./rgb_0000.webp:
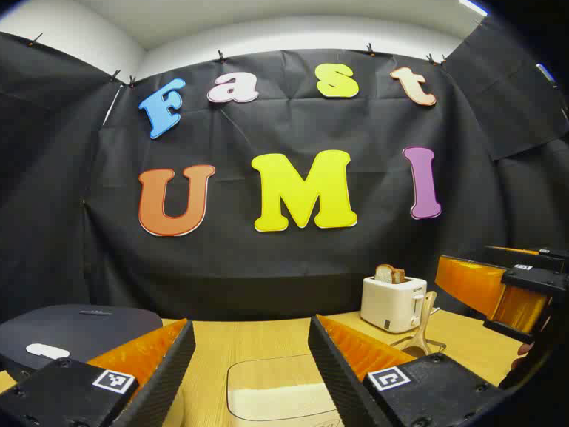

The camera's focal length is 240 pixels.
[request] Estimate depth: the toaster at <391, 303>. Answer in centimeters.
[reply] Approx. 53.0 cm.
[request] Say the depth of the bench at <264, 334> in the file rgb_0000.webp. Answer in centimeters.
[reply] Approx. 58.6 cm.
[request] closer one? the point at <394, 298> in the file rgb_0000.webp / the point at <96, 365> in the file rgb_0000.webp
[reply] The point at <96, 365> in the file rgb_0000.webp.
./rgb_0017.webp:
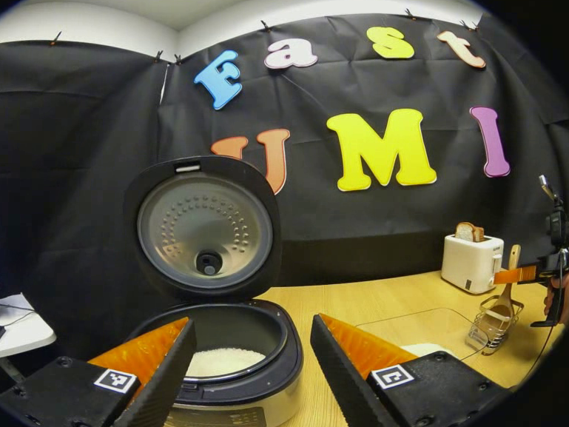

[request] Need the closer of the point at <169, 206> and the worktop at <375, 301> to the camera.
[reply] The point at <169, 206>.
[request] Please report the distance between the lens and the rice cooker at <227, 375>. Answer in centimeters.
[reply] Approx. 16.8 cm.
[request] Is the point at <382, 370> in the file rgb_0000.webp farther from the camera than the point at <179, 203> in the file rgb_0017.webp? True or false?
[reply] False.
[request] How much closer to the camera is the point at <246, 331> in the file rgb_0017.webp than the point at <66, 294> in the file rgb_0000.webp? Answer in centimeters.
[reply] 24.7 cm.
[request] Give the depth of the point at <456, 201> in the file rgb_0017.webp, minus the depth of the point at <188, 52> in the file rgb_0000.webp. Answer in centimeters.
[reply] -50.0 cm.
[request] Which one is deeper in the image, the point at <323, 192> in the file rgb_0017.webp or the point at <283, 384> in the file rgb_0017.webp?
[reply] The point at <323, 192> in the file rgb_0017.webp.
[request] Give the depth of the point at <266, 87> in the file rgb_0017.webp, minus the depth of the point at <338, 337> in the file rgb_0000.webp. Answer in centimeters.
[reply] 70.7 cm.
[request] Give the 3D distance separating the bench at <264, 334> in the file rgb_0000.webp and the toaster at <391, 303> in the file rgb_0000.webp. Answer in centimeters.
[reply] Approx. 36.5 cm.
